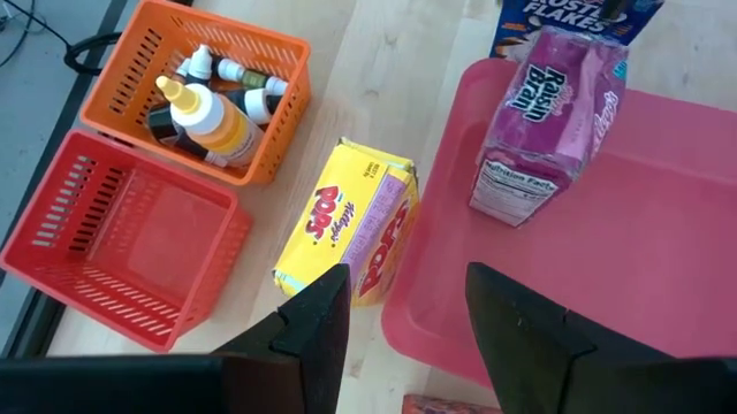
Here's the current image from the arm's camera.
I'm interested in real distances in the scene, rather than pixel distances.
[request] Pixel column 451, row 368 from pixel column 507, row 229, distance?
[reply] 113 mm
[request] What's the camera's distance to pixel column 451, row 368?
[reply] 204 mm
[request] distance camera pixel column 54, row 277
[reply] 266 mm
